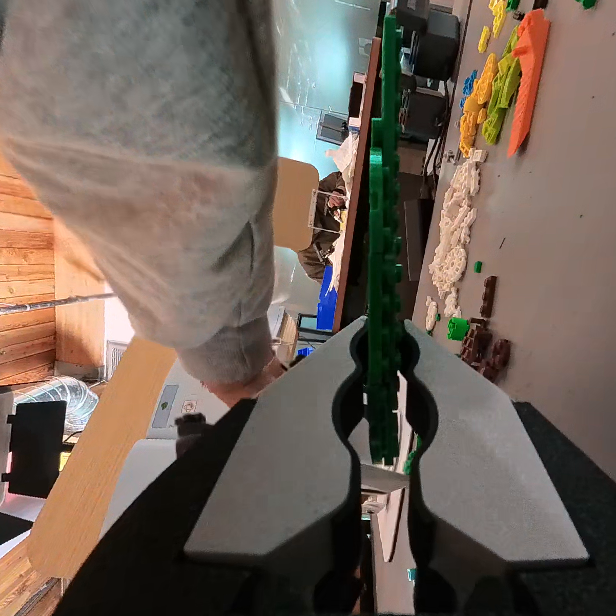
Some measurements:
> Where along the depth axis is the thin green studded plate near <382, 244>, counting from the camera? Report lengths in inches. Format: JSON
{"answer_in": 4.0}
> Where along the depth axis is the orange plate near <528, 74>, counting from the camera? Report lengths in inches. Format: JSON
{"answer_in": 8.9}
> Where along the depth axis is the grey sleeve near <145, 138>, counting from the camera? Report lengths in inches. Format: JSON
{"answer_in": 5.2}
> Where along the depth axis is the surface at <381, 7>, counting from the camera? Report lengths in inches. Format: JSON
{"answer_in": 150.6}
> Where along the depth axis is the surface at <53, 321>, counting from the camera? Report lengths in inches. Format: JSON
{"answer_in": 167.6}
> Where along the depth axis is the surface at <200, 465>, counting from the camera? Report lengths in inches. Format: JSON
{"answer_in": 3.2}
